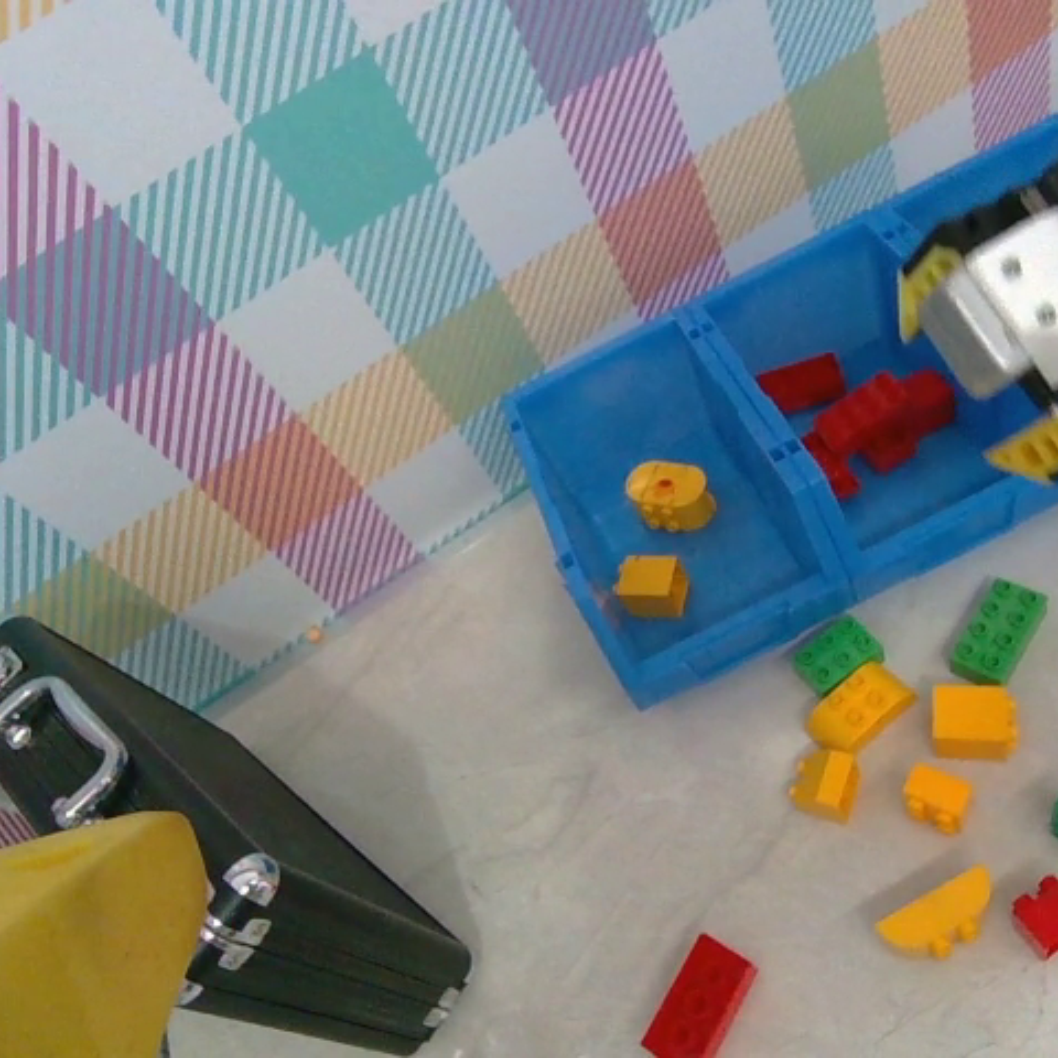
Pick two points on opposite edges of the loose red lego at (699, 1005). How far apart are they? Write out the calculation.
True size ≈ 3.6 cm
Opposite edges: (668, 988), (730, 1022)
Size in pixels = √((730 - 668)² + (1022 - 988)²) = 71 px
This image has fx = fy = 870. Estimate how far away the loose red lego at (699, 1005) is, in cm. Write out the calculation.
Distance from the camera = focal length · true size / size in pixels = 870 · 3.6 / 71 = 44.1 cm
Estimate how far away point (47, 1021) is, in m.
0.070
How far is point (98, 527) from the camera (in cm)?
60.1
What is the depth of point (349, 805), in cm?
61.2
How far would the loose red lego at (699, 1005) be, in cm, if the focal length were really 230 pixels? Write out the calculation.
Distance from the camera = focal length · true size / size in pixels = 230 · 3.6 / 71 = 11.7 cm
